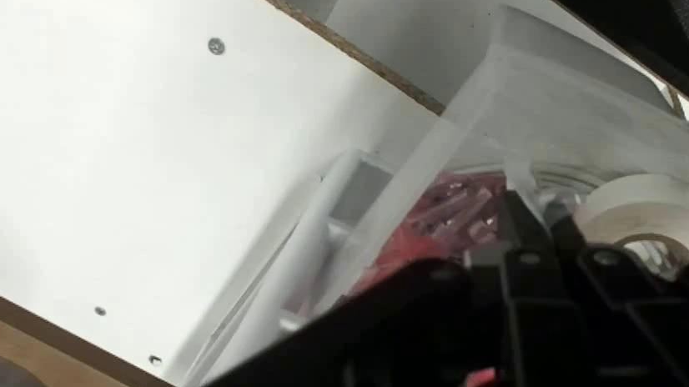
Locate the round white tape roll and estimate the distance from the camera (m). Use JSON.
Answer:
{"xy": [647, 209], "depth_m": 0.173}

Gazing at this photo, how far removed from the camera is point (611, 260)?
4.72 inches

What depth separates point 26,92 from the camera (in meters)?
0.334

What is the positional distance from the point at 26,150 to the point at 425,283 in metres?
0.311

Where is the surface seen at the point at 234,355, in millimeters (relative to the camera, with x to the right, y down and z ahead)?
(-35, 52, 201)

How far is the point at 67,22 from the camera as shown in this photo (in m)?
0.302

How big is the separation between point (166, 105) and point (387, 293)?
0.759 feet

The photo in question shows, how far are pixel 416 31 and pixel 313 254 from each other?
0.383m

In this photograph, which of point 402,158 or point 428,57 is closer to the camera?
point 402,158

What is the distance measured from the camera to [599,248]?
0.124m

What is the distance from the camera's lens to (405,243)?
0.217 m

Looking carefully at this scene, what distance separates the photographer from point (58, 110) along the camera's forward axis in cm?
33.5

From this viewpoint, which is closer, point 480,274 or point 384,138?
point 480,274

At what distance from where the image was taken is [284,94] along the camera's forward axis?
29.1 centimetres

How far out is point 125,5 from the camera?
0.949 ft

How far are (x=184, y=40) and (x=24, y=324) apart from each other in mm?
446

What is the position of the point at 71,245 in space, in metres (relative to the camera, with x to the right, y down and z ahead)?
(-0.164, 0.032, 0.393)

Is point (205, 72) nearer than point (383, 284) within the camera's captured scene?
No
